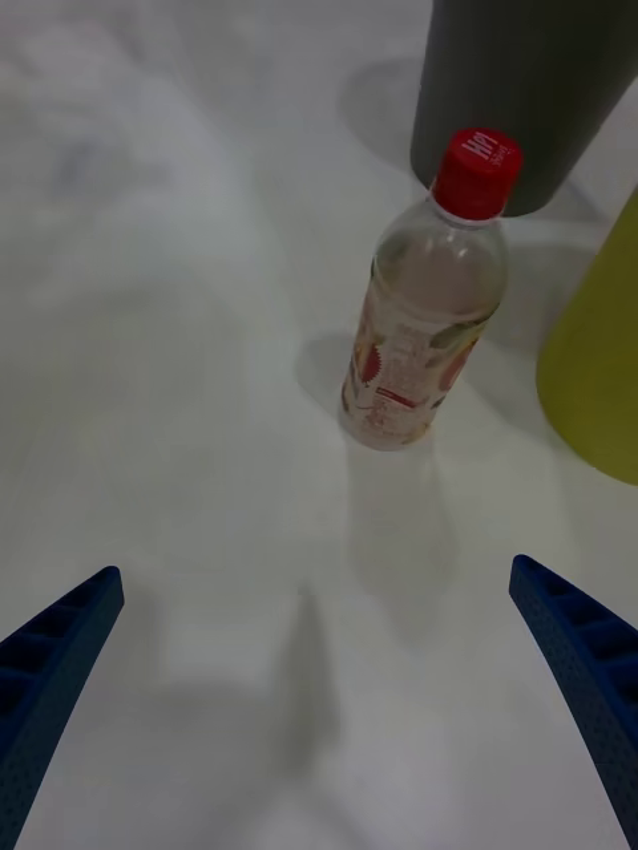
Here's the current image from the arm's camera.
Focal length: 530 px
Please tell me whether the red cap or the bottle at (437,279) is farther from the camera.
Answer:
the bottle
How wide does the hand have to open to take the bottle at (437,279), in millimeters?
Answer:
about 63 mm
How wide is the red cap, for grasping purposes, in millimeters?
Answer:
about 30 mm
